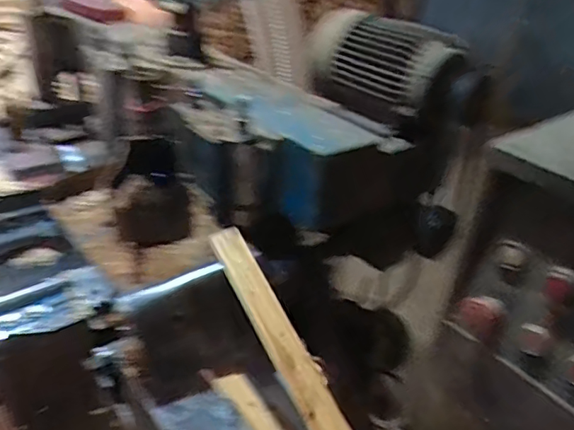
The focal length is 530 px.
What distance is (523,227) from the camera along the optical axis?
0.539m

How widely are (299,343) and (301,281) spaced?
0.593 metres

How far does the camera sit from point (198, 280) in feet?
2.313

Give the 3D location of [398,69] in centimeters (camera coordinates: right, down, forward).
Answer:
(18.3, -23.8, 86.7)

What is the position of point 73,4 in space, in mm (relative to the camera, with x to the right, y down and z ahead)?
(-580, -571, 1431)

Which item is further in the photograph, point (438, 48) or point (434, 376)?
point (438, 48)

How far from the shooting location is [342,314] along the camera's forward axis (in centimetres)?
123.6

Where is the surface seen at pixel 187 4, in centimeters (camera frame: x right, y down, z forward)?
(-19.5, -41.2, 103.5)

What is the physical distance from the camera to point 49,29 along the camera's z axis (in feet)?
4.618

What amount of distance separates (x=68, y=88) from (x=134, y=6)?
0.323 m

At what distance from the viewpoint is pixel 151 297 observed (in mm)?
710

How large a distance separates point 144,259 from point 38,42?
38.97 inches

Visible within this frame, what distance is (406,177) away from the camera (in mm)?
1073

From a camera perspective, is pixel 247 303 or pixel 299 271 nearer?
pixel 247 303

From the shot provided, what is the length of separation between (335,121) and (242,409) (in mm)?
515

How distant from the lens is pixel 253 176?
79.4 cm

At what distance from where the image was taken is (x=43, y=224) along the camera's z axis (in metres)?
1.018

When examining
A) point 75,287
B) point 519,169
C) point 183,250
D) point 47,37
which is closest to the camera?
point 519,169

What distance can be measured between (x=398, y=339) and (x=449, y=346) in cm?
79.4

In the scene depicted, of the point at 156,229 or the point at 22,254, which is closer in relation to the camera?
the point at 156,229

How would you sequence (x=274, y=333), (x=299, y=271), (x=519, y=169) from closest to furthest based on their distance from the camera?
1. (x=519, y=169)
2. (x=274, y=333)
3. (x=299, y=271)

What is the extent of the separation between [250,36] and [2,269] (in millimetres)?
800

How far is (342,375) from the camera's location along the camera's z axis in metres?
1.240
